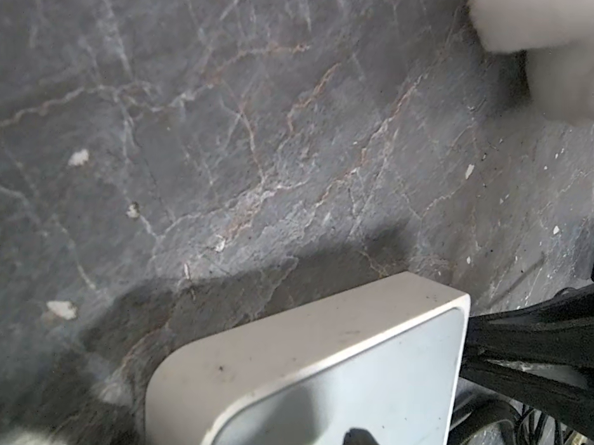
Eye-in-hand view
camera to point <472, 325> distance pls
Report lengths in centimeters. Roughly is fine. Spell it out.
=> eighteen centimetres
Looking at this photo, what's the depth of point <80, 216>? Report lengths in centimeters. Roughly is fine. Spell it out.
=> seven centimetres
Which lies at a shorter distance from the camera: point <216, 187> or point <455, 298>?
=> point <216, 187>
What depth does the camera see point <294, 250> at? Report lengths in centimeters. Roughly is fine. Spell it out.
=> twelve centimetres
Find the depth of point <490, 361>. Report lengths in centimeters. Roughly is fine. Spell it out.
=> eighteen centimetres
